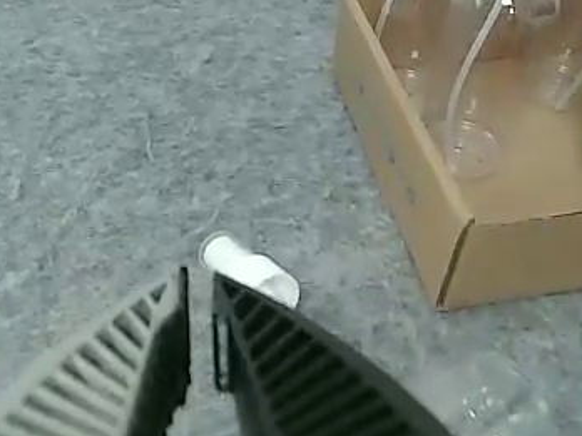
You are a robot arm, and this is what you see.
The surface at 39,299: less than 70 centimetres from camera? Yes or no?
Yes.
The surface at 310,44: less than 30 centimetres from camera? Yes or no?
No.
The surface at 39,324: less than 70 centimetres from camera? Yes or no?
Yes.
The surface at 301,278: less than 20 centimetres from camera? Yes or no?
No.
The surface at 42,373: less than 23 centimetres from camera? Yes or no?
Yes.
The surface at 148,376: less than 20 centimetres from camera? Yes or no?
Yes.
